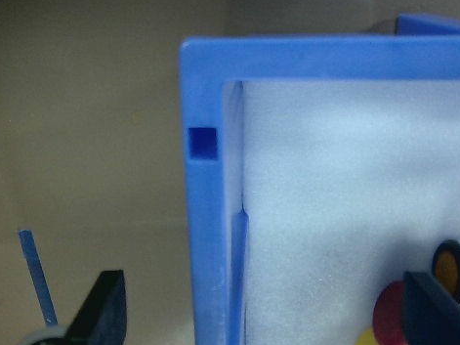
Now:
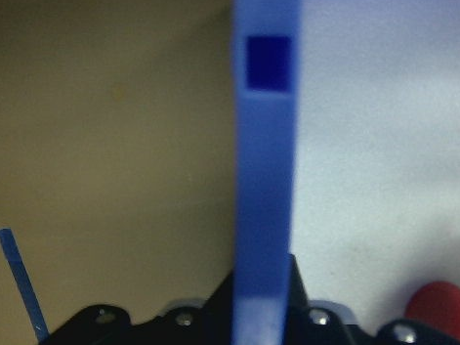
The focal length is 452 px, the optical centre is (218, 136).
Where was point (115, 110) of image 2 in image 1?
[133, 134]
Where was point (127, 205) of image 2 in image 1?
[137, 217]
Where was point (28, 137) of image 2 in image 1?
[54, 152]
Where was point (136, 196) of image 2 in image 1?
[146, 209]
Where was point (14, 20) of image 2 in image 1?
[49, 51]
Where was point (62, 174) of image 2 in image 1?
[81, 186]
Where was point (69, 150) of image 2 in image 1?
[90, 165]
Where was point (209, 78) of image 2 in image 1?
hidden
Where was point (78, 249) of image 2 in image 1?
[91, 252]
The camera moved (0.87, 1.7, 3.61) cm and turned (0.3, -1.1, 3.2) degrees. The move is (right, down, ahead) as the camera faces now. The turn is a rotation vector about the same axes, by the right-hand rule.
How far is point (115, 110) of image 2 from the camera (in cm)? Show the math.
Same point in image 1: (133, 134)
Lens distortion: small
Without the rotation = (133, 134) rotated by (-0.3, 1.1, -3.2) degrees = (142, 141)
Disparity in y = 141 - 110 = 31 px
Pixels from centre = 141 - 136 = 5 px
Depth = (focal length · move down - pixels from centre · move ahead) / disparity = (452 · 1.7 - 5 · 3.61) / 31 = (768.4 - 18.05) / 31 = 750.35 / 31 = 24.2 cm
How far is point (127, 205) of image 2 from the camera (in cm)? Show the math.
Same point in image 1: (137, 217)
Lens distortion: small
Without the rotation = (137, 217) rotated by (-0.3, 1.1, -3.2) degrees = (151, 223)
Disparity in x = 151 - 127 = 24 px
Pixels from centre = 151 - 218 = -67 px
Depth = (focal length · move right - pixels from centre · move ahead) / disparity = (452 · 0.87 - (-67) · 3.61) / 24 = (393.24 - (-241.87)) / 24 = 635.11 / 24 = 26.5 cm
